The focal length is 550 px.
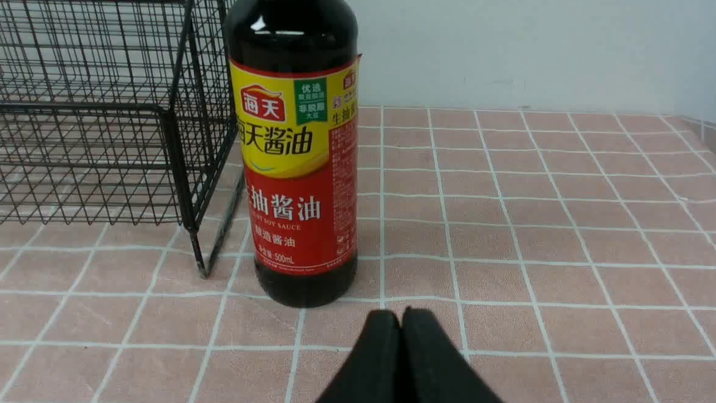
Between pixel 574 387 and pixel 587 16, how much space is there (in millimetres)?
415

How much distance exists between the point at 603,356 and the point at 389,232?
173mm

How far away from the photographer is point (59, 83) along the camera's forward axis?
0.624 meters

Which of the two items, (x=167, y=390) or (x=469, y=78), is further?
(x=469, y=78)

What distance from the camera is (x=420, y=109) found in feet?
2.046

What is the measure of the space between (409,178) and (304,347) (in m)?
0.214

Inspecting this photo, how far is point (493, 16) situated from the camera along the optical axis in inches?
22.75

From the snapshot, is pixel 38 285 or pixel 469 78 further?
pixel 469 78

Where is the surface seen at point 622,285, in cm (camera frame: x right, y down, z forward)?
(18.6, 5.9, 38.7)

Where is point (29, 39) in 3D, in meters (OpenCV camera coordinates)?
(-0.348, -0.172, 0.597)

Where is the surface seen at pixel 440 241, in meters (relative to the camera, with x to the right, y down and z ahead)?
(0.064, 0.031, 0.424)

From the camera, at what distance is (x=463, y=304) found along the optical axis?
0.369m

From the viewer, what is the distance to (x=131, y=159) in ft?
1.614

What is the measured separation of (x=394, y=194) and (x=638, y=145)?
0.276 meters

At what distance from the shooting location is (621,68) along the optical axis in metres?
0.610

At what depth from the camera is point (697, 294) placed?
0.381 m

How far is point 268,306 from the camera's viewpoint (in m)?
0.363

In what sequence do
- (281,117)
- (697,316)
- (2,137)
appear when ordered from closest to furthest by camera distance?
(281,117)
(697,316)
(2,137)

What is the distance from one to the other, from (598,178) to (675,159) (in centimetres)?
9.9

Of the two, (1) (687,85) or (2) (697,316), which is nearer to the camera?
(2) (697,316)

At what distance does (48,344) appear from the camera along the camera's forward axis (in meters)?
0.333

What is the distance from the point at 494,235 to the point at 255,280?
0.187m

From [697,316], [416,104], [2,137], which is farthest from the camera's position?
[416,104]
